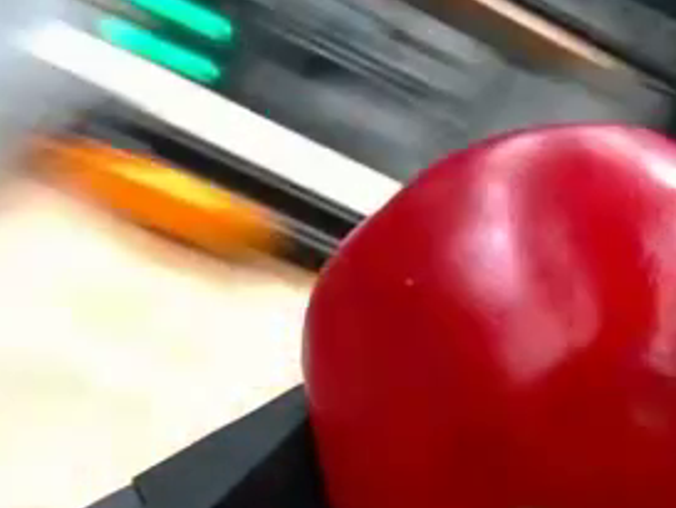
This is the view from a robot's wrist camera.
distance from camera to the red tomato located at (588, 382): 7.2 centimetres.
distance from camera to the surface at (48, 206): 53.5 centimetres.
distance from camera to the surface at (110, 229): 53.8 centimetres.
distance from camera to the surface at (365, 343): 8.5 centimetres.
